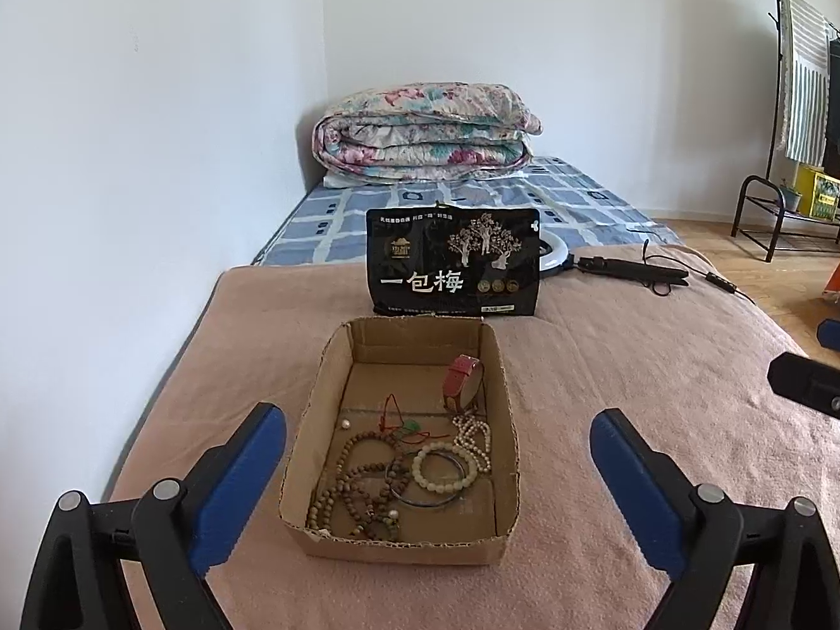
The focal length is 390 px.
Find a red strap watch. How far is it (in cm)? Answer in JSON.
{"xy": [461, 384], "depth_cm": 35.6}
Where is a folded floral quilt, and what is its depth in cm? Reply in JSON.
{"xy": [426, 133], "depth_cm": 116.7}
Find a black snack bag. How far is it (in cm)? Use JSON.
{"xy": [455, 272], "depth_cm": 53.0}
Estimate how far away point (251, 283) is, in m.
0.621
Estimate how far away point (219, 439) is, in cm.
35.4
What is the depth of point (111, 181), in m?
0.331
